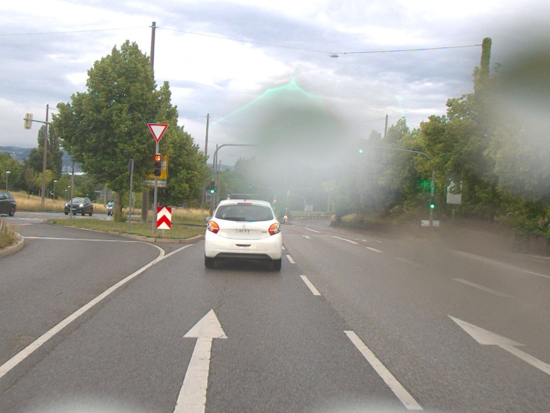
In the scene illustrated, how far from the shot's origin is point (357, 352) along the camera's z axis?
7.04 m

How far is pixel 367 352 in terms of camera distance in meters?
6.94

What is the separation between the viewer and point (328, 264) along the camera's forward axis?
57.2ft

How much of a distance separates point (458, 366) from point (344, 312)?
2982mm

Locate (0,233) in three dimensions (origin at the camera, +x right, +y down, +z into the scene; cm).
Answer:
(-666, 63, 1631)

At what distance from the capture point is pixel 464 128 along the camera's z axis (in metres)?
40.0

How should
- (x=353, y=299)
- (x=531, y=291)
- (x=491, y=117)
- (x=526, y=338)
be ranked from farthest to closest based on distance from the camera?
(x=491, y=117) > (x=531, y=291) > (x=353, y=299) > (x=526, y=338)

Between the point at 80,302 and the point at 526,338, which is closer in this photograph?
the point at 526,338

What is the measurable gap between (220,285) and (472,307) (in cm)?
416

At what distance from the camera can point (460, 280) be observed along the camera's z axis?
14434mm

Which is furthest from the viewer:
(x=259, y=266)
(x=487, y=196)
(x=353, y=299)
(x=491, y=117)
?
(x=491, y=117)

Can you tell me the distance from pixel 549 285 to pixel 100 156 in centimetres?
2764

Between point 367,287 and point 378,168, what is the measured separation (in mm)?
51148

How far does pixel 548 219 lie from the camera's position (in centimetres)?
3205

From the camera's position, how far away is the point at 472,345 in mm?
7608

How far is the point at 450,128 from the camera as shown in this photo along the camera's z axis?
37.7 metres

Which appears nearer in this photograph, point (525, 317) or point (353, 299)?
point (525, 317)

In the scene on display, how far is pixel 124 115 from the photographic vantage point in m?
36.2

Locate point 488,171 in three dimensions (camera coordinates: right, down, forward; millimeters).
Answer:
(11902, -1889, 39038)

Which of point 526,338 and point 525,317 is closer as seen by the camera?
point 526,338

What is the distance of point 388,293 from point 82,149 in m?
29.3

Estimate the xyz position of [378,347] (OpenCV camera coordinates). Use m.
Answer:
(1.08, 1.40, 7.28)

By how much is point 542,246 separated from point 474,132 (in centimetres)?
1143
